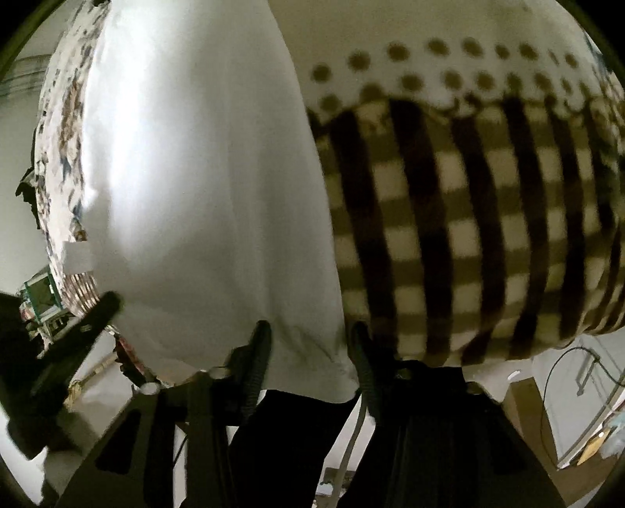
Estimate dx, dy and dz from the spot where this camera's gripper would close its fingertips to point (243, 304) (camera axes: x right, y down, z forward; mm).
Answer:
(-40, -13, 6)

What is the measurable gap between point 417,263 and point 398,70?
0.282 feet

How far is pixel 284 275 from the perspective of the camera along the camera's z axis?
123 mm

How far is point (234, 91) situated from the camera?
0.331ft

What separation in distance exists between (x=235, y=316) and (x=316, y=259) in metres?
0.063

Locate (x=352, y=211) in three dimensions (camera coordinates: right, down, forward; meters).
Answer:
(0.019, -0.023, 0.101)

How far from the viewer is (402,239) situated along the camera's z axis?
0.096 meters

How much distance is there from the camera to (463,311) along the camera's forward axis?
0.312ft

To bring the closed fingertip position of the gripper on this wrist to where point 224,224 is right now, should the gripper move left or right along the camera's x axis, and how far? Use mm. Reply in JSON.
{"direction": "left", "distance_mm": 48}

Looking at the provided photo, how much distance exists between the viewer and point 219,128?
0.359 feet

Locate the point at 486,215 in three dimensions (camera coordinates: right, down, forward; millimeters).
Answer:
(71, -20, 76)

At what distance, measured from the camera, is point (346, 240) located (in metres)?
0.107

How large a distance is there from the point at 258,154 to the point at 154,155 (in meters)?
0.080

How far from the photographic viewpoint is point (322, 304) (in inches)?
4.82

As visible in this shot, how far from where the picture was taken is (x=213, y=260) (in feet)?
0.434

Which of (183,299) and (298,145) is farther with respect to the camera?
(183,299)

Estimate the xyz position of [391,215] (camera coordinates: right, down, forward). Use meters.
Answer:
(0.034, -0.021, 0.094)

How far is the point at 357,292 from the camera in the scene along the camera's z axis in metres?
0.114

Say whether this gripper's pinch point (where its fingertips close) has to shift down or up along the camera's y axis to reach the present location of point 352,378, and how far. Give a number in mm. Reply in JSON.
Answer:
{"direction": "down", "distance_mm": 33}

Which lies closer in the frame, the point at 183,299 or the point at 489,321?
the point at 489,321

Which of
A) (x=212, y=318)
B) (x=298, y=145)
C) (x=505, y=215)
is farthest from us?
(x=212, y=318)

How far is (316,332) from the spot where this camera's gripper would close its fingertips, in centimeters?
0.3

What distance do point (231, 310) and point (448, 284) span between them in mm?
119

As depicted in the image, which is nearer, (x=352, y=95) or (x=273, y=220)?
(x=352, y=95)

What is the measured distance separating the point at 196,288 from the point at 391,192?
124 mm

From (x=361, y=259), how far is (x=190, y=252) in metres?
0.101

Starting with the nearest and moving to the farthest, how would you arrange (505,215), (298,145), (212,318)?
(505,215) → (298,145) → (212,318)
